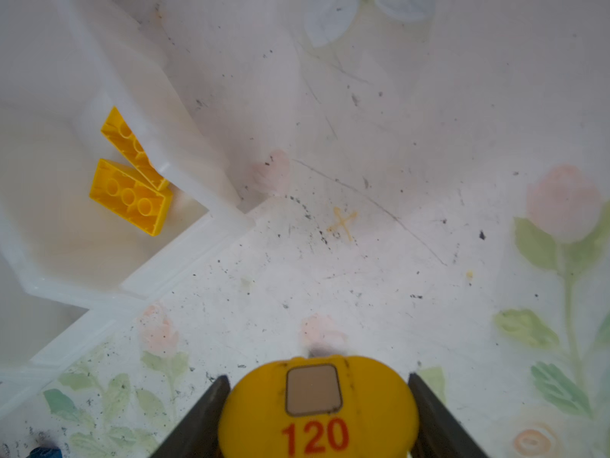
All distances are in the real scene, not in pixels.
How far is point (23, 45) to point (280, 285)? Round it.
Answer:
22 centimeters.
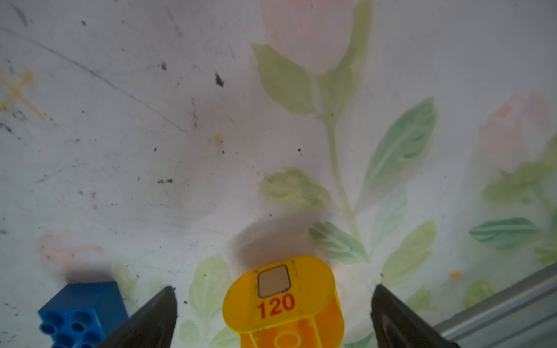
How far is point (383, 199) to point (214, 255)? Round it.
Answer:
11 centimeters.
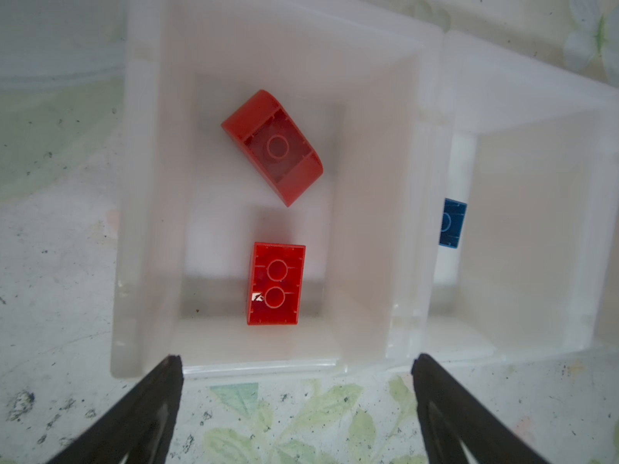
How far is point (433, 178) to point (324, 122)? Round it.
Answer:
9 centimeters.
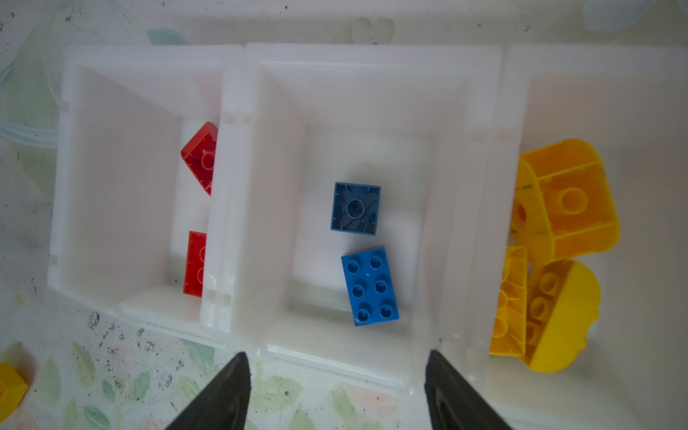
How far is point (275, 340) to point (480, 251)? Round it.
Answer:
13 centimeters.
